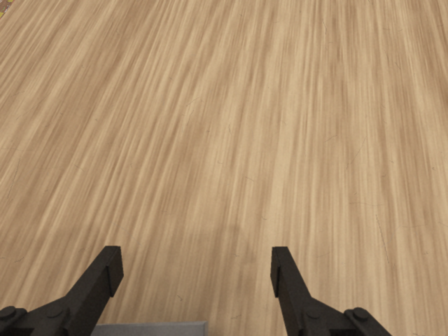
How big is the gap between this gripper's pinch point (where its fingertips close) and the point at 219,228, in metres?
0.031

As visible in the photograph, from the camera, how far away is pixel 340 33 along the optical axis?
0.235 meters

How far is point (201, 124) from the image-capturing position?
0.196 m

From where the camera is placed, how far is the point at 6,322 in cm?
9.1

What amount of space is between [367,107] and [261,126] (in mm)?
75

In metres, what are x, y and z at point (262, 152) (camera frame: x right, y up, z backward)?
(0.025, 0.010, -0.187)

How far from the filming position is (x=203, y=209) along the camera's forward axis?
0.559 ft

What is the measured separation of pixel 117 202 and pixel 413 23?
10.43 inches

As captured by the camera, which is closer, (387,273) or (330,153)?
(387,273)

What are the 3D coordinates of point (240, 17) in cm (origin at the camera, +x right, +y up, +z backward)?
(1.4, 12.4, -24.3)

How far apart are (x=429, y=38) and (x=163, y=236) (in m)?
0.250

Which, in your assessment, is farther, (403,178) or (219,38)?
(219,38)

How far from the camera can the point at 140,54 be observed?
22.4 centimetres

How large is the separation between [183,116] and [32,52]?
0.435 feet

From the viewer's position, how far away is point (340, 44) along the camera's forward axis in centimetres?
22.9

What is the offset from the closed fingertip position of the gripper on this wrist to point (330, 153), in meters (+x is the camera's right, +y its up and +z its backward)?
(0.080, 0.053, -0.049)

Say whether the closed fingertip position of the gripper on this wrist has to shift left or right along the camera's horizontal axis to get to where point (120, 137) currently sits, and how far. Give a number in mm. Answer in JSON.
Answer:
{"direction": "left", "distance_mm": 54}

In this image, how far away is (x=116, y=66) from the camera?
8.63 inches

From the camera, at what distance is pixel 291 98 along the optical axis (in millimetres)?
206

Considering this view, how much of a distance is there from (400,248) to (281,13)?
0.648ft

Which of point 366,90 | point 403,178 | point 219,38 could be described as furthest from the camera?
point 219,38

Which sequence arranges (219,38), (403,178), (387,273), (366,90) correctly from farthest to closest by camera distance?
(219,38) > (366,90) > (403,178) > (387,273)

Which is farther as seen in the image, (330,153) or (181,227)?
(330,153)

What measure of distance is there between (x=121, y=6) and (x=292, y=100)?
0.548 ft

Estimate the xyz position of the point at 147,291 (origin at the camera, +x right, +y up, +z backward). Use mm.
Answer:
(-39, -63, -151)

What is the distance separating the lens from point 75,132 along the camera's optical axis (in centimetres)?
19.3
